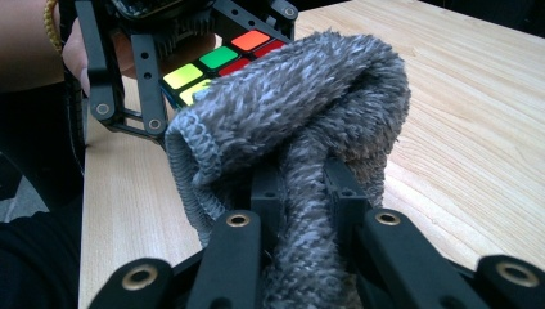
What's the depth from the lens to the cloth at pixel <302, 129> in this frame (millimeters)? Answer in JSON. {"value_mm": 91}
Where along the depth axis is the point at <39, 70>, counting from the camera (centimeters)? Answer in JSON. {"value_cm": 23.3}
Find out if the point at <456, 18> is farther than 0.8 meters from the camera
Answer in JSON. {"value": false}
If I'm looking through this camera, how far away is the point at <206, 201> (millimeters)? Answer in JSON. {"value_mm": 87}
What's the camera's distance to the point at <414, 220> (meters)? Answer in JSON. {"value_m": 0.202}
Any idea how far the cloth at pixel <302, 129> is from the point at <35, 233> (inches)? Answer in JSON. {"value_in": 12.1}
